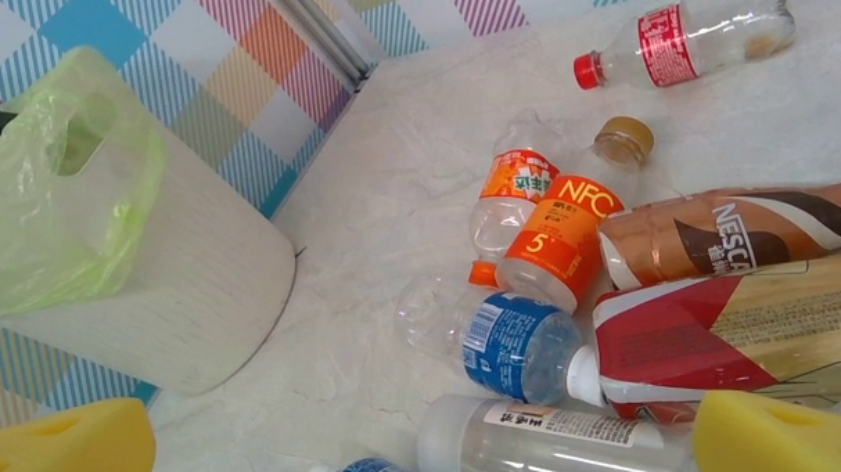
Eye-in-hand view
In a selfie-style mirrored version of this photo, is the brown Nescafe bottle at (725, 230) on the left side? Yes
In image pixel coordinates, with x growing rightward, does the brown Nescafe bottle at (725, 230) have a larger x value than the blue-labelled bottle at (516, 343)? Yes
